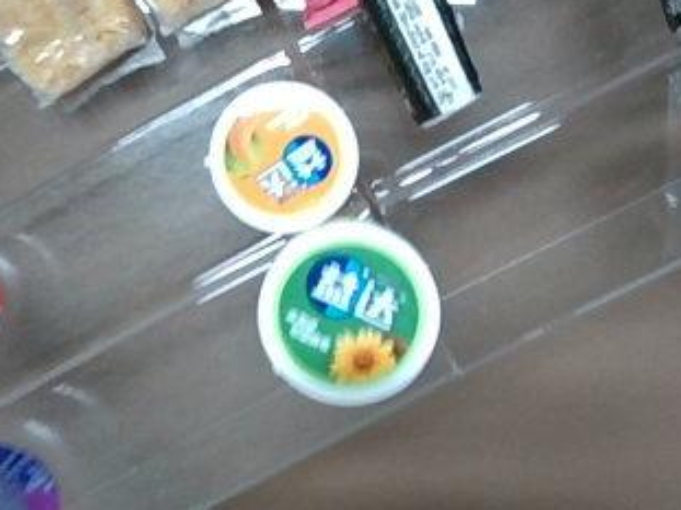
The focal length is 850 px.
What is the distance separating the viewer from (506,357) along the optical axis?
0.489 metres

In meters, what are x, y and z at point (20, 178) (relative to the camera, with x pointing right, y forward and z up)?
(-0.180, 0.480, 0.043)

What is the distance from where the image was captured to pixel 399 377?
0.257 metres

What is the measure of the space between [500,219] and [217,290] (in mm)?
166

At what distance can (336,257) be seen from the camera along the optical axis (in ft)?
0.835

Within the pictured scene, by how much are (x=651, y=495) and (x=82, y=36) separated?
410 mm

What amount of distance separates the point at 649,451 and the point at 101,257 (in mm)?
340

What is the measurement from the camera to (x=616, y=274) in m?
0.485

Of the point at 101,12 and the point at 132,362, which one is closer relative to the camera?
the point at 101,12

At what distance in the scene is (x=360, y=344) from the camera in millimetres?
256

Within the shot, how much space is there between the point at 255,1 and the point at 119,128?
104 millimetres

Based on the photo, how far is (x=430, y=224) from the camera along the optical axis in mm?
482

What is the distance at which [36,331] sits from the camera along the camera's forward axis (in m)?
0.486

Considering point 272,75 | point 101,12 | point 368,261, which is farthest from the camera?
point 272,75

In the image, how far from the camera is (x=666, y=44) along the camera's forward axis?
18.62 inches

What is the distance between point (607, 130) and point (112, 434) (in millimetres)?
335

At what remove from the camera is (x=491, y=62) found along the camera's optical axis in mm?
475

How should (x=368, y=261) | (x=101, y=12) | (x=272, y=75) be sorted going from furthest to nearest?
(x=272, y=75), (x=101, y=12), (x=368, y=261)

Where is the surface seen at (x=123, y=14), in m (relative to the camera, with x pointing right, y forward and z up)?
(-0.106, 0.422, 0.118)

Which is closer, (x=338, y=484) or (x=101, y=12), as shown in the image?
(x=101, y=12)

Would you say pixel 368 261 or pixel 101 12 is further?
pixel 101 12

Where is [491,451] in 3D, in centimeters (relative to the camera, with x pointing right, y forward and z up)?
(9.0, 49.3, -11.7)
